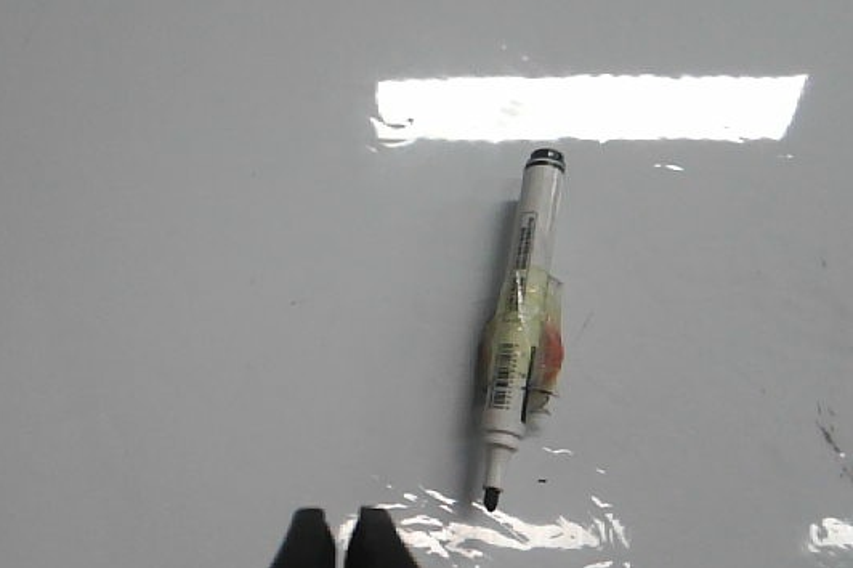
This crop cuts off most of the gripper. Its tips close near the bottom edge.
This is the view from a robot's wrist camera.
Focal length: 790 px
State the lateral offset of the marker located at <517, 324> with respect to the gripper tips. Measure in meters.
0.064 meters right
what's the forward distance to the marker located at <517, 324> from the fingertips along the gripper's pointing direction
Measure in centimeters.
16.0 centimeters
